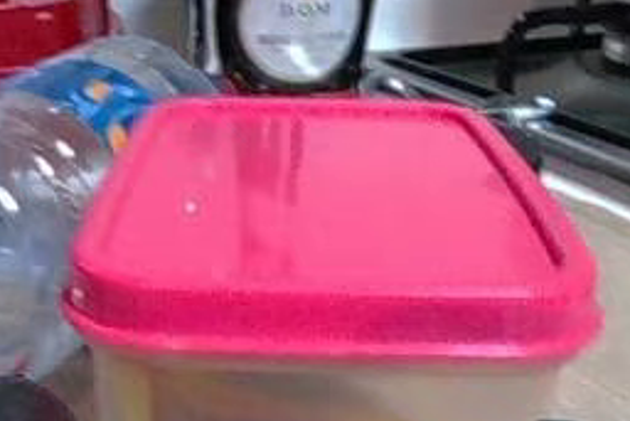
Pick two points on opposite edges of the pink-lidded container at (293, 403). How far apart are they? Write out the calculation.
True span ≈ 5.8 cm
Edges: (97, 394), (542, 415)
Span in pixels = √((542 - 97)² + (415 - 394)²) = 445 px
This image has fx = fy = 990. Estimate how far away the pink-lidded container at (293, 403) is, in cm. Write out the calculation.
Distance = focal length × true span / span in pixels = 990 × 5.8 / 445 = 12.9 cm
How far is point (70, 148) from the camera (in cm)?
22.3
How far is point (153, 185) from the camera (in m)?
0.154
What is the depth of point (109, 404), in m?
0.132
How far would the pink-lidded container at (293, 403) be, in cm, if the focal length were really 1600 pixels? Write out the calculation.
Distance = focal length × true span / span in pixels = 1600 × 5.8 / 445 = 20.9 cm
